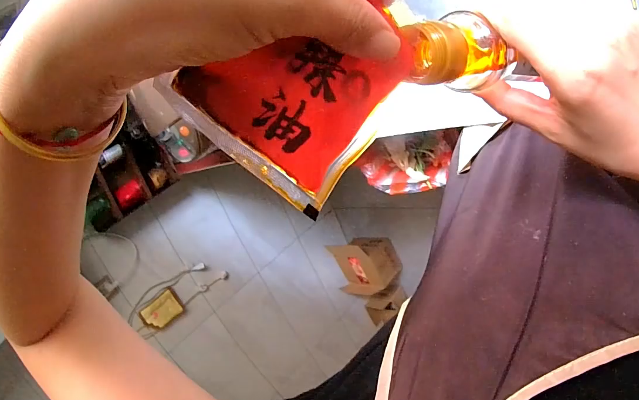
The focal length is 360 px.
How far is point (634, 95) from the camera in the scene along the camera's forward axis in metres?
0.11

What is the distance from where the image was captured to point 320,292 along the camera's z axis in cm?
181.6

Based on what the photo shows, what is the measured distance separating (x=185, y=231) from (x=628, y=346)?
1.44 meters

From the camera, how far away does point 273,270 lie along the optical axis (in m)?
1.66

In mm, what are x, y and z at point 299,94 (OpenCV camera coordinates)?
(-8, -37, 125)

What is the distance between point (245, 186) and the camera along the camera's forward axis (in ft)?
5.09

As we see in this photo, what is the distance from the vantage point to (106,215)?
109.5 cm

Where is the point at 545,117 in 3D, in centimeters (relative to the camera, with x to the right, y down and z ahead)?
(11.2, -4.3, 15.3)

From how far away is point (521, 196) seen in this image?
247mm

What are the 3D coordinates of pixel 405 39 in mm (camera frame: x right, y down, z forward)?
(33, -66, 136)

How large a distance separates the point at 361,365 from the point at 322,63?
0.21 m

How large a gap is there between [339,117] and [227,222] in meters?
1.45

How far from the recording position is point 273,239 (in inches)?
66.50

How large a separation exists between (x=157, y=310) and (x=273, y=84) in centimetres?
138.4

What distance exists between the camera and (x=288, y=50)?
119 millimetres

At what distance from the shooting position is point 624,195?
169mm
